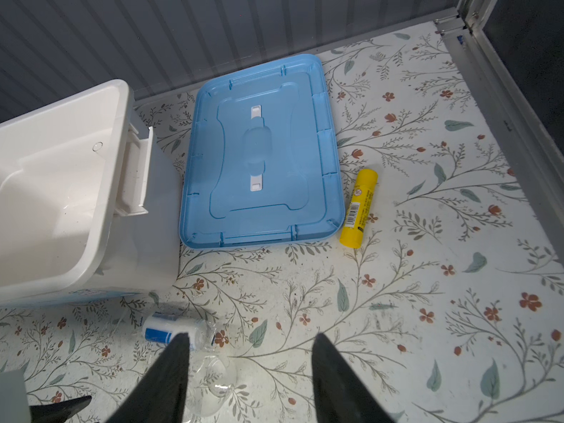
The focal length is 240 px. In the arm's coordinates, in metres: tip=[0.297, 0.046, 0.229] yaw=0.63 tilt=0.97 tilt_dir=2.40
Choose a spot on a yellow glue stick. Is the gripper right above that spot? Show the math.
Yellow glue stick: at (366, 180)
Going straight down, the gripper lands at: (300, 343)
Offset right in the image ≈ 0.105 m
Offset up in the image ≈ 0.172 m
Image right, in the arm's axes = (cos(yaw), sin(yaw)) = (cos(0.63), sin(0.63)) = (0.808, 0.589)
Image up, in the arm's axes = (-sin(yaw), cos(yaw)) = (-0.589, 0.808)
Move = offset right × image right + offset up × image up = 0.105 × (0.808, 0.589) + 0.172 × (-0.589, 0.808) = (-0.016, 0.201) m
Target = tip + move = (0.297, 0.046) + (-0.016, 0.201) = (0.281, 0.247) m
Distance to move = √((-0.016)² + 0.201²) = 0.202 m
Lined up (within 0.02 m)? 0.202 ≥ 0.02, so no
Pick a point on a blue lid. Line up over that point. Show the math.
Blue lid: at (261, 194)
Going straight down, the gripper lands at: (300, 343)
Offset right in the image ≈ -0.039 m
Offset up in the image ≈ 0.189 m
Image right, in the arm's axes = (cos(yaw), sin(yaw)) = (cos(0.63), sin(0.63)) = (0.808, 0.589)
Image up, in the arm's axes = (-sin(yaw), cos(yaw)) = (-0.589, 0.808)
Move = offset right × image right + offset up × image up = -0.039 × (0.808, 0.589) + 0.189 × (-0.589, 0.808) = (-0.143, 0.130) m
Target = tip + move = (0.297, 0.046) + (-0.143, 0.130) = (0.154, 0.176) m
Distance to move = √((-0.143)² + 0.130²) = 0.193 m
Lined up before the move (within 0.02 m)? 0.193 ≥ 0.02, so no
